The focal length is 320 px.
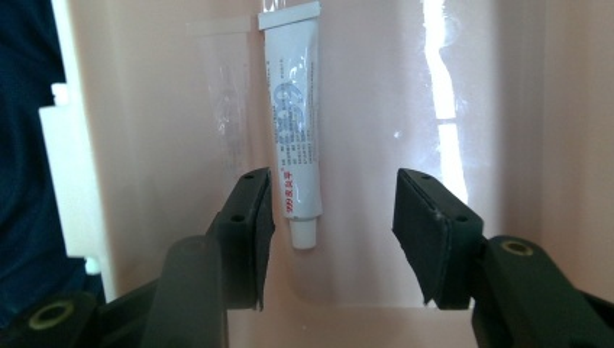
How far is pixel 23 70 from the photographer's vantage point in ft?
0.783

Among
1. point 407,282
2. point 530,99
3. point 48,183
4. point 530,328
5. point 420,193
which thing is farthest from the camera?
point 48,183

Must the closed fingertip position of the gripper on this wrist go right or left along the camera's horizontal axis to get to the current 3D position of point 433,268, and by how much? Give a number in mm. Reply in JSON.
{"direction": "right", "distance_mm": 22}

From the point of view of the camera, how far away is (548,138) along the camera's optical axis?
0.538 ft

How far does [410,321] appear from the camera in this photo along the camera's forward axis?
7.46 inches

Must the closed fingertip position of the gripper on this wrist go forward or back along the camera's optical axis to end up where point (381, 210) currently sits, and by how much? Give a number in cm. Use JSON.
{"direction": "forward", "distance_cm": 7.2}

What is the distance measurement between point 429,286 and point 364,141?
11.2cm

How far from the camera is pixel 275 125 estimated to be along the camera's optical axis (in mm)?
168

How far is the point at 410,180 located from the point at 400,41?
109mm

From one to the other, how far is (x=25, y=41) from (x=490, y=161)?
0.340 m

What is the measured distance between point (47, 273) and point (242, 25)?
267 millimetres

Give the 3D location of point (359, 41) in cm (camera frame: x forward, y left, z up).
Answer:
(17.4, -3.0, 7.3)

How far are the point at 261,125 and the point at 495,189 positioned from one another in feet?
0.450

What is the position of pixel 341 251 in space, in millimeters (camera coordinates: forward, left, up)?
(193, -21, -48)

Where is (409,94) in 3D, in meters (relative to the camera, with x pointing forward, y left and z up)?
(0.174, -0.057, 0.043)

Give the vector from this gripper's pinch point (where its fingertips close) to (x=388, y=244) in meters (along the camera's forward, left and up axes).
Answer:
(0.075, -0.040, -0.036)

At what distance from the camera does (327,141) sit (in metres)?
0.183

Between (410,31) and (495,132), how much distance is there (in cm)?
7.2

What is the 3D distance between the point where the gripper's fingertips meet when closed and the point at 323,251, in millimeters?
92

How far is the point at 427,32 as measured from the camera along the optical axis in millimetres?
168

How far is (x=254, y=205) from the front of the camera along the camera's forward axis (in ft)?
0.268

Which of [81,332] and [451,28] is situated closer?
[81,332]

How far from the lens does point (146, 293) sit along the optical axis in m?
0.062

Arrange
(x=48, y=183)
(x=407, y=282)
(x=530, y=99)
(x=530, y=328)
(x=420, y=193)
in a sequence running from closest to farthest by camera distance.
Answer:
(x=530, y=328)
(x=420, y=193)
(x=530, y=99)
(x=407, y=282)
(x=48, y=183)

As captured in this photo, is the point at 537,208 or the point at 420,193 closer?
the point at 420,193

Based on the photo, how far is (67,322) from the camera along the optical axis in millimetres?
51

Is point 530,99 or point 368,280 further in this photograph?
point 368,280
